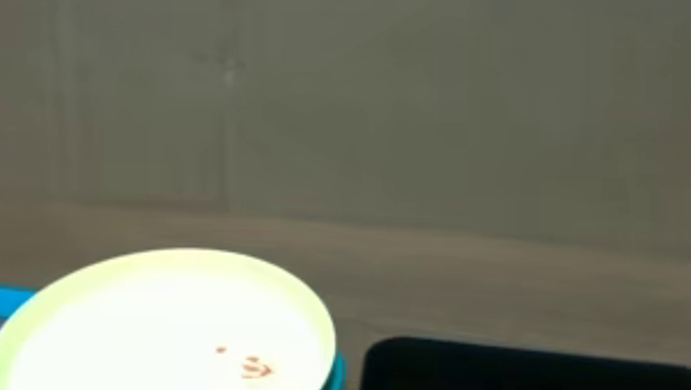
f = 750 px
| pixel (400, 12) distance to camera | 0.586m |
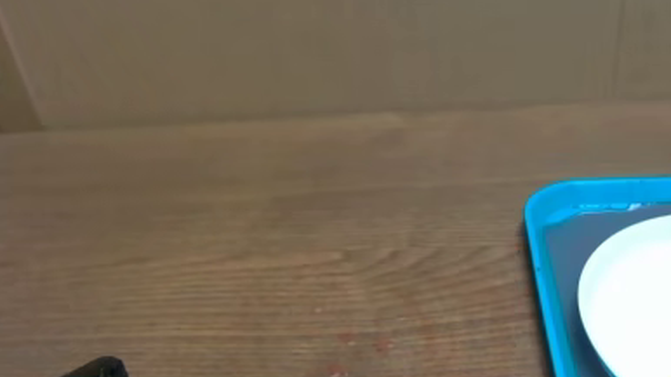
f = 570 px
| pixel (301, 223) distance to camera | 0.448m |
